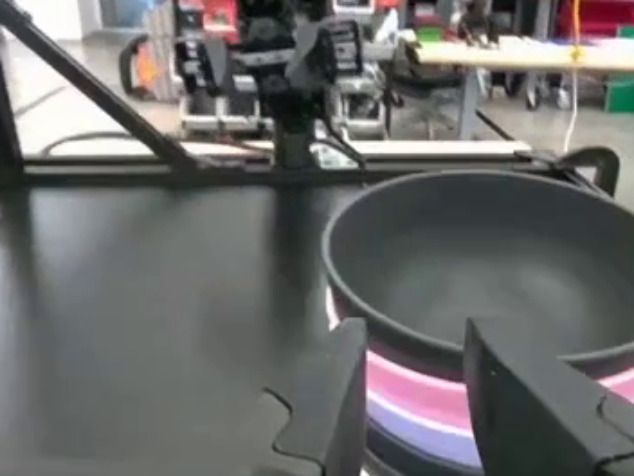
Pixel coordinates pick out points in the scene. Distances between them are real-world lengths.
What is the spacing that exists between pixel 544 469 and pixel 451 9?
2.991 meters

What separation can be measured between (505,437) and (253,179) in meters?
0.687

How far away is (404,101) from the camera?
3588 mm

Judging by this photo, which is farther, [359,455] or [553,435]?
[359,455]

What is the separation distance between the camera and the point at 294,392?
2.91 inches

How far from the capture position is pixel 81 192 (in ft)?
2.406

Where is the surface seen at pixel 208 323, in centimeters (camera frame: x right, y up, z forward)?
(-8.8, -6.9, 48.1)

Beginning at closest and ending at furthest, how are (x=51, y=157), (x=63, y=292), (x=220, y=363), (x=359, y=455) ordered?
(x=359, y=455) < (x=220, y=363) < (x=63, y=292) < (x=51, y=157)

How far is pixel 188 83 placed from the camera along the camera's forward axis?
0.592 metres

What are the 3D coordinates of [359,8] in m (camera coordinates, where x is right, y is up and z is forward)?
(0.158, 0.845, 2.140)

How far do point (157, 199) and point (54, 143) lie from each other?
0.260 meters

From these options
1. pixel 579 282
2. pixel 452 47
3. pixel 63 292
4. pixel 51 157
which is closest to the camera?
pixel 579 282

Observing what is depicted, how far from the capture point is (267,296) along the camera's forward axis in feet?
1.699

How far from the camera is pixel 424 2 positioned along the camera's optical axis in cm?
299.6

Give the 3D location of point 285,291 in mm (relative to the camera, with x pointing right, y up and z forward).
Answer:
(-27, -48, 527)

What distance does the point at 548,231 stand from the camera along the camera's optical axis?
0.283 m

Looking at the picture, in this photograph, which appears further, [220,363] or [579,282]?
[220,363]

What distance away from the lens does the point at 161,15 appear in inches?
90.49

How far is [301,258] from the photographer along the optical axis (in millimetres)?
583

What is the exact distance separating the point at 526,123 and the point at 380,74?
210.2 cm

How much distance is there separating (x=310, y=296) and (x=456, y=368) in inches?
13.10

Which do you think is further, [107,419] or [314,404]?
[107,419]

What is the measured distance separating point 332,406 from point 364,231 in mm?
207
